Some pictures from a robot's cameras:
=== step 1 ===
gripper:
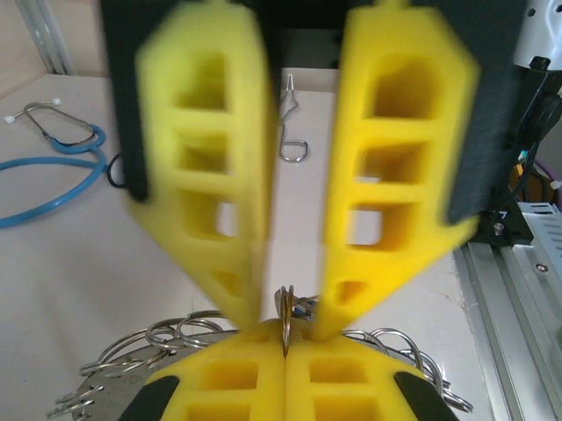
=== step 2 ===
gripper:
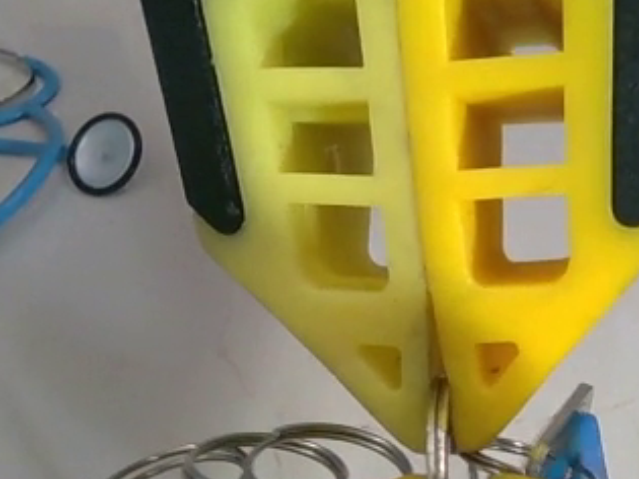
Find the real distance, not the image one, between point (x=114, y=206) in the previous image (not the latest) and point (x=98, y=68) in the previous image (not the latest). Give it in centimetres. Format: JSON {"estimate_cm": 50.9}
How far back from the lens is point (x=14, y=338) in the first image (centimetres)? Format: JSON {"estimate_cm": 26.7}
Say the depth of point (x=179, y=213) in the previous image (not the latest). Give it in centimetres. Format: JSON {"estimate_cm": 6.5}
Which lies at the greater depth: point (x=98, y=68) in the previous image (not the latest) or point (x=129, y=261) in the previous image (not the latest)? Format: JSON {"estimate": "point (x=98, y=68) in the previous image (not the latest)"}
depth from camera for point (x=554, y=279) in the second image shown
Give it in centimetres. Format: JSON {"estimate_cm": 8.2}
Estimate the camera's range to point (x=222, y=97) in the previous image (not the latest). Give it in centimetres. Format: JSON {"estimate_cm": 6.8}
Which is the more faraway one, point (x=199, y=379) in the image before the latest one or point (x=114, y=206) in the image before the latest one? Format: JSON {"estimate": "point (x=114, y=206) in the image before the latest one"}
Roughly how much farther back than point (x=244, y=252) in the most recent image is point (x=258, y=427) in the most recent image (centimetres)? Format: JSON {"estimate_cm": 22.5}
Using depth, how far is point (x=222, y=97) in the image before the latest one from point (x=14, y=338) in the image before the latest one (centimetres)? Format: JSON {"estimate_cm": 30.6}
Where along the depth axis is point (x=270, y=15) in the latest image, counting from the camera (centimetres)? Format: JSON {"estimate_cm": 8.2}
